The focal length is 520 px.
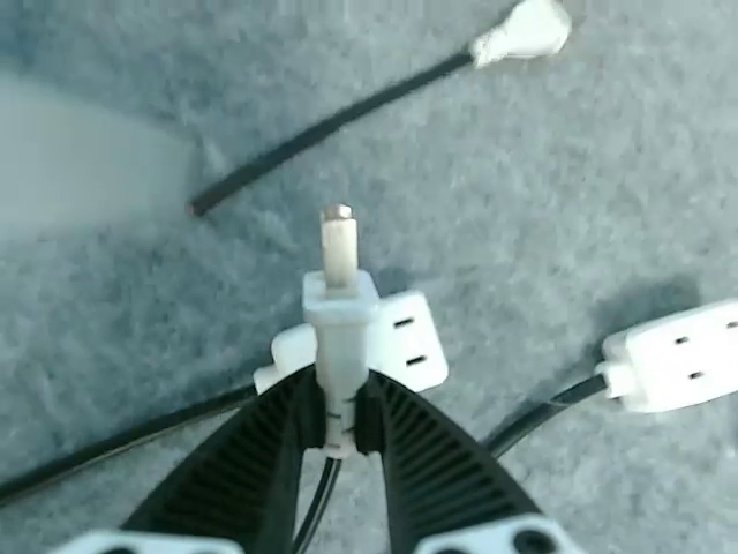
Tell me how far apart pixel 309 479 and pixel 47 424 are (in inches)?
3.11

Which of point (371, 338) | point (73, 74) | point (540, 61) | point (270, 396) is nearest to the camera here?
point (270, 396)

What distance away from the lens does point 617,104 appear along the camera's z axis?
8.22 inches

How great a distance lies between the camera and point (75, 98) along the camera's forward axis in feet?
0.58

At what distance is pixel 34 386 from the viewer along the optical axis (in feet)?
0.51

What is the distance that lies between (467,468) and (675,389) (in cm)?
11.2

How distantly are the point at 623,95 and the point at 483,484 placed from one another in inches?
7.18

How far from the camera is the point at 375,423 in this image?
0.11 metres

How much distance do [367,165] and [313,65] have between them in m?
0.04

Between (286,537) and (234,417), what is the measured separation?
0.078 feet

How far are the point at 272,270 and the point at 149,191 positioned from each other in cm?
4.9

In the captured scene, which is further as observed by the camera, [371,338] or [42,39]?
[42,39]

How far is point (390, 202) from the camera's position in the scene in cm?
18.4

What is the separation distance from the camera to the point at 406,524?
81 mm

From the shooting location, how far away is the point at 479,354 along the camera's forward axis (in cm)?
17.8

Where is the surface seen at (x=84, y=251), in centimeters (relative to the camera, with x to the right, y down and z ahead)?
(-9.5, -0.8, 16.7)

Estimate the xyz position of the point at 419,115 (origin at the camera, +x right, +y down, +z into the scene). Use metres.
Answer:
(0.014, -0.060, 0.193)

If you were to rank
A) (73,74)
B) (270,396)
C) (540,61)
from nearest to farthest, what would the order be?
(270,396) → (73,74) → (540,61)

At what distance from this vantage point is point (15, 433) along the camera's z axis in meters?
0.15

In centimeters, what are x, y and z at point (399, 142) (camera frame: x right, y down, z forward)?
(0.6, -4.9, 19.0)

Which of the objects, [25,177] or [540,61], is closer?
[25,177]

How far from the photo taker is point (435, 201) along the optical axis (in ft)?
0.61

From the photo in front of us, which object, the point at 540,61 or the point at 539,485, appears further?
the point at 540,61
